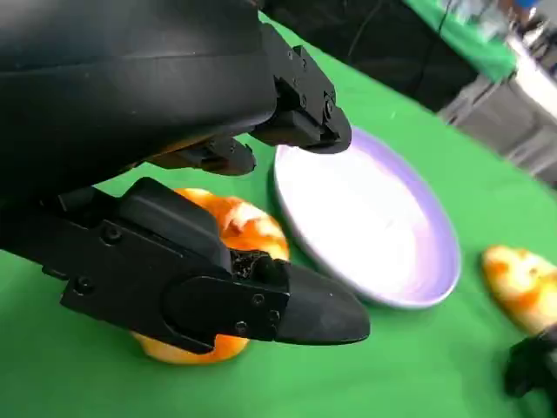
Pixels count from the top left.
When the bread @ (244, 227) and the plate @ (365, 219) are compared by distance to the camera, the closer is the bread.
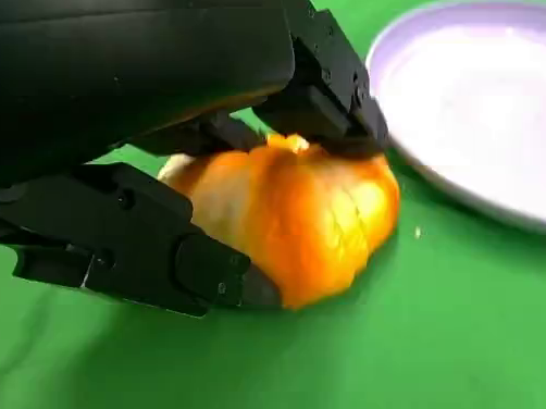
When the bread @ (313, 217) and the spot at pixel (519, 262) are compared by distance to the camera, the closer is the bread @ (313, 217).
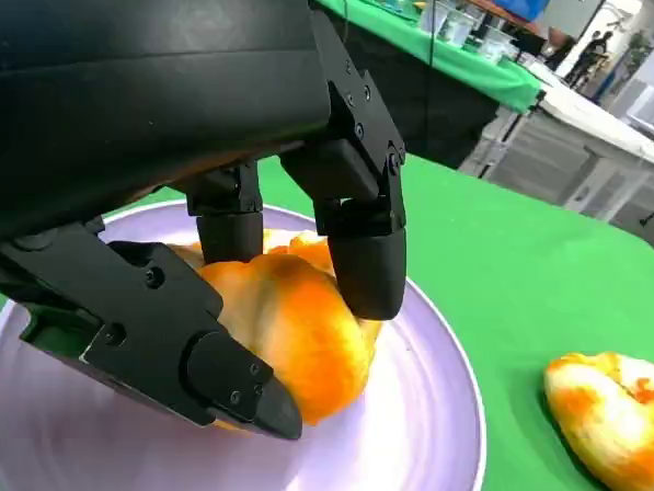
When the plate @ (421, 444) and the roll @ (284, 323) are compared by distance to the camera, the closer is the roll.
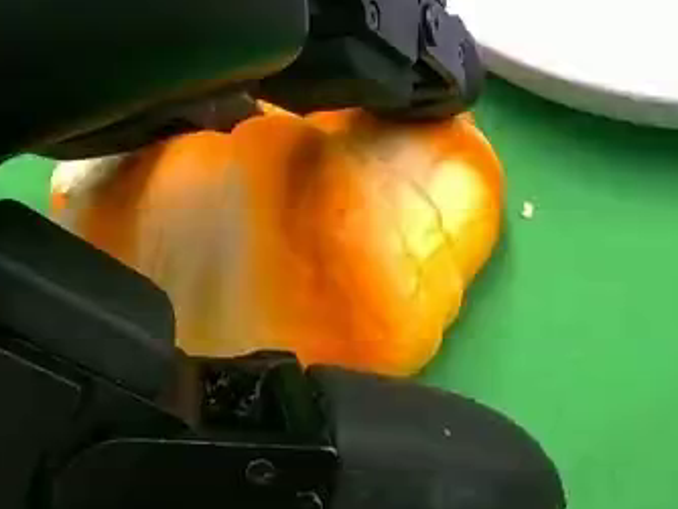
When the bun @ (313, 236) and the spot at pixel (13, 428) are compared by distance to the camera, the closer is the spot at pixel (13, 428).
